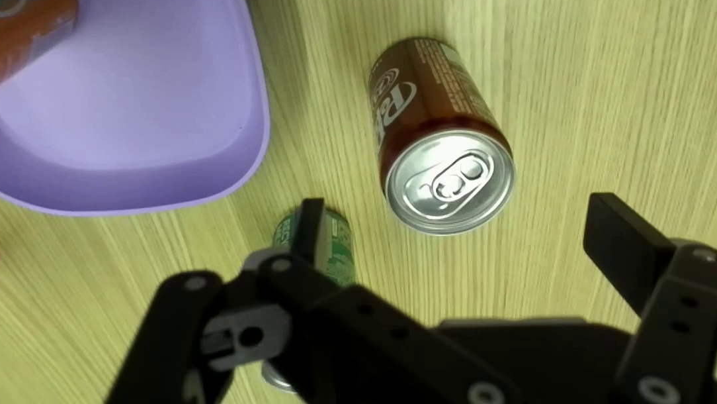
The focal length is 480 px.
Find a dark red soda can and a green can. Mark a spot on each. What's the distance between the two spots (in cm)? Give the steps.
Dark red soda can: pixel (423, 85), depth ≈ 21.6 cm
Green can: pixel (342, 253), depth ≈ 30.3 cm
Offset across the image ≈ 10.1 cm
Depth offset = 30.3 - 21.6 = 8.7 cm
Distance = sqrt(offset across the image^2 + depth offset^2) = sqrt(10.1^2 + 8.7^2) = 13.3 cm
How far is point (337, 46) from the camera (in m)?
0.273
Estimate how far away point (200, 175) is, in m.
0.302
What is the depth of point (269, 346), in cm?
10.7
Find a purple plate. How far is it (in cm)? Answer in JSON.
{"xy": [149, 80], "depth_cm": 27.6}
